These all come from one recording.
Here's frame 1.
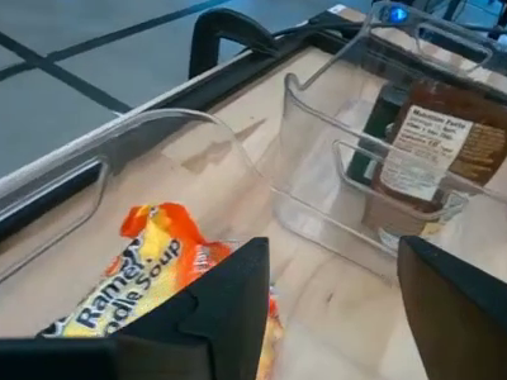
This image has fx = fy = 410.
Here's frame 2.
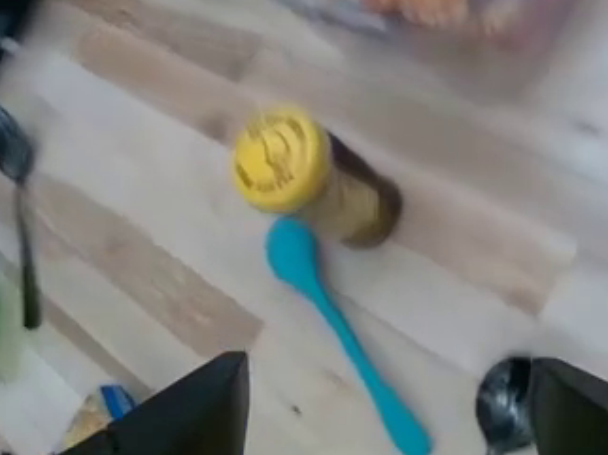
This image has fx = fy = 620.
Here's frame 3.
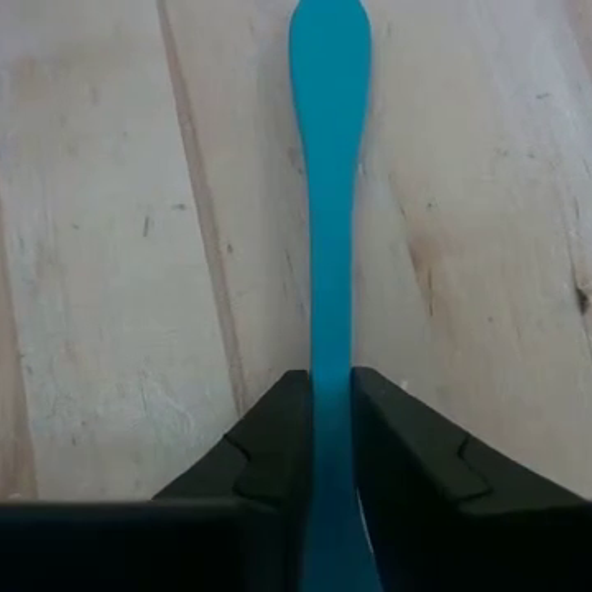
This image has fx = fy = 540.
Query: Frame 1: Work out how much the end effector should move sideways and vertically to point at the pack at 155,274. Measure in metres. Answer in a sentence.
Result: Correction is 0.078 metres to the left and 0.048 metres down.
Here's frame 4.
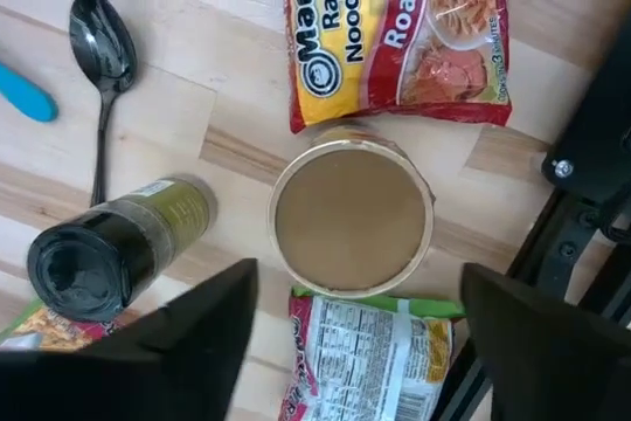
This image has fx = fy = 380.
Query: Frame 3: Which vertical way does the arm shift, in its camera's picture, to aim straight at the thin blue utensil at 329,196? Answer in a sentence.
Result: Move up in the image.
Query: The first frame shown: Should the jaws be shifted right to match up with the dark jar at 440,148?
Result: Yes.
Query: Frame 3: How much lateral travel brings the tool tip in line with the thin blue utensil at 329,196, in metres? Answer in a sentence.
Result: My estimate is 0.001 metres to the left.
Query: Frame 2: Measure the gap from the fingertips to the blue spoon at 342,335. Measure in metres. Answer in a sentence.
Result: I estimate 0.257 metres.
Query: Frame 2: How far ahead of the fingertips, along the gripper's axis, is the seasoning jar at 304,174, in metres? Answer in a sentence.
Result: I'd say 0.178 metres.
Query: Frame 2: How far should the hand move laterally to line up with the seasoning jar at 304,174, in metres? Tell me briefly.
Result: Probably 0.024 metres to the left.
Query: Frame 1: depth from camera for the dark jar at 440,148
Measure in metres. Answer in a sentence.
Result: The depth is 0.264 metres.
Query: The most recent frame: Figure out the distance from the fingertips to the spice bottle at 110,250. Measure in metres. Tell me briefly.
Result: Approximately 0.103 metres.
